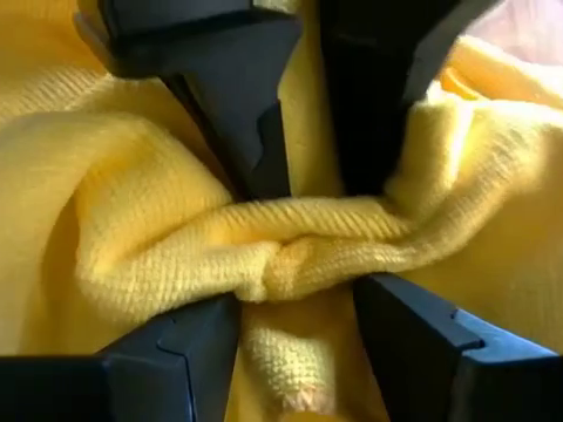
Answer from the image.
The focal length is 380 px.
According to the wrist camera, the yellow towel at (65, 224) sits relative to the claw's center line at 2.0 cm up.
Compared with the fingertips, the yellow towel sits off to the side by 6.0 cm to the left.
